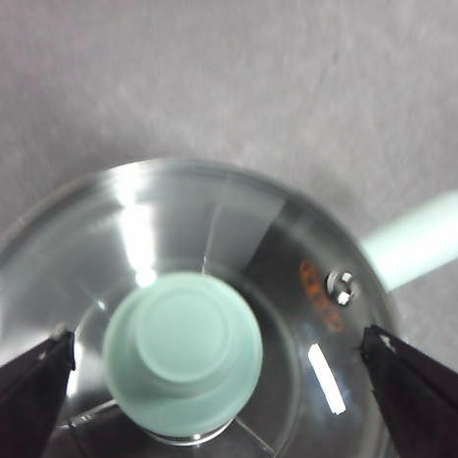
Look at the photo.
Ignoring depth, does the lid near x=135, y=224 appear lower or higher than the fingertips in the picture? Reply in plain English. The lid near x=135, y=224 is higher in the picture.
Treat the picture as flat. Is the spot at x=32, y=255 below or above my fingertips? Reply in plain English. The spot at x=32, y=255 appears above the fingertips in the picture.
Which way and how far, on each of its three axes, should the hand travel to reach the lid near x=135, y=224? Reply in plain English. 3.5 cm left, 1.1 cm up and 6.7 cm forward in the gripper frame.
